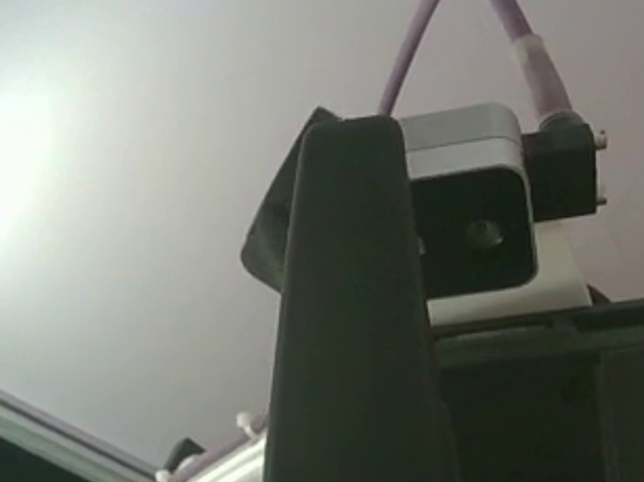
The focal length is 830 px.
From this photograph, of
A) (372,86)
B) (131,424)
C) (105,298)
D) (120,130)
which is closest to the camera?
(372,86)

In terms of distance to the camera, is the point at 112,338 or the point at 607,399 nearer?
the point at 607,399

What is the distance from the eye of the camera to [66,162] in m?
0.771

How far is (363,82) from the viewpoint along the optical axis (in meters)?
0.702

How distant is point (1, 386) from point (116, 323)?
0.161 meters

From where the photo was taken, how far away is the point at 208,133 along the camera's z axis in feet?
2.427

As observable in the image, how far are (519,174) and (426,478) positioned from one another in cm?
12.2

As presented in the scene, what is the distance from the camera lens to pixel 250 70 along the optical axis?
28.04 inches

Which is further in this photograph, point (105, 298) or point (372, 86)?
point (105, 298)

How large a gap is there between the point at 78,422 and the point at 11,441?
2.85 inches

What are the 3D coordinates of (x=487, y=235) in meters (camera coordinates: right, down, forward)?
(0.040, -0.001, 0.195)

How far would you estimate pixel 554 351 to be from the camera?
0.677ft

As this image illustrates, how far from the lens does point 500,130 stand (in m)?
0.185

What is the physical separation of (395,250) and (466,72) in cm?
61.9

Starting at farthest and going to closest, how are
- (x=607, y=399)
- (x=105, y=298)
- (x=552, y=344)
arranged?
(x=105, y=298), (x=552, y=344), (x=607, y=399)

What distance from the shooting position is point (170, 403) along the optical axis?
0.858 m

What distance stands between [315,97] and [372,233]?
2.082ft

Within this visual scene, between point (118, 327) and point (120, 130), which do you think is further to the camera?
point (118, 327)

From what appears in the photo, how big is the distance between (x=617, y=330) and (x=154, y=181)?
0.602 meters

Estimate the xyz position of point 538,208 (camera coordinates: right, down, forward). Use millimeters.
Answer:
(51, -8, 194)

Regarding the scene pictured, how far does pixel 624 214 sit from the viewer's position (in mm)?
712

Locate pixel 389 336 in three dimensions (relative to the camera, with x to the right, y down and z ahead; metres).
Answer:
(0.006, 0.009, 0.078)

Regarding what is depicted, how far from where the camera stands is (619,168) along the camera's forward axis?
2.289ft
